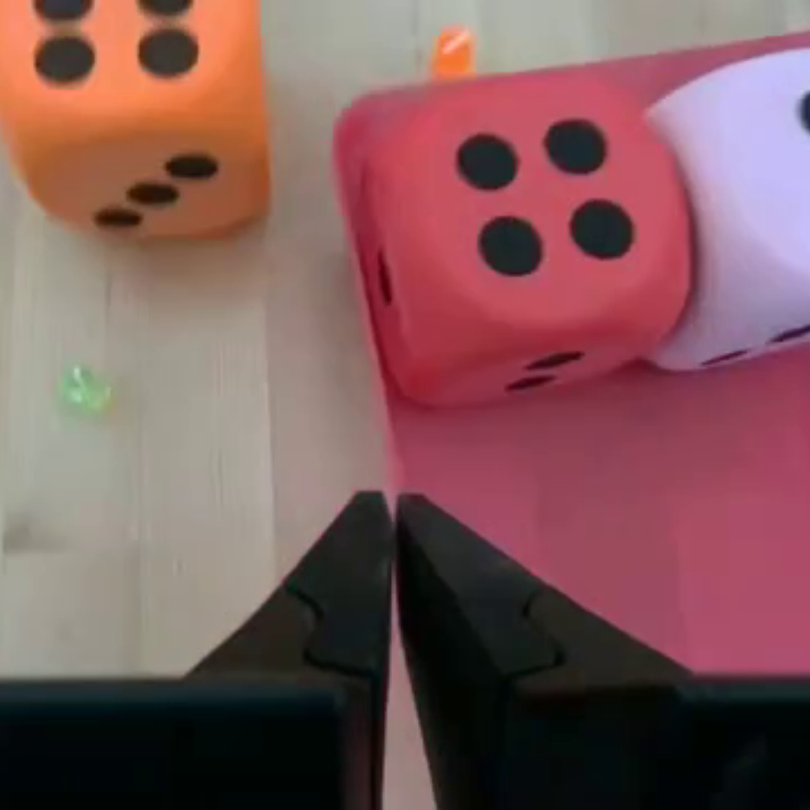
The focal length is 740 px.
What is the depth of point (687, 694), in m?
0.035
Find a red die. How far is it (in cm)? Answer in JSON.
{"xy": [509, 178], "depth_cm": 20.2}
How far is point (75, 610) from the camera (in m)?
0.247
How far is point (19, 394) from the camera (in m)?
0.262
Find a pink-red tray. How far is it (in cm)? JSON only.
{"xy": [786, 507], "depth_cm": 26.3}
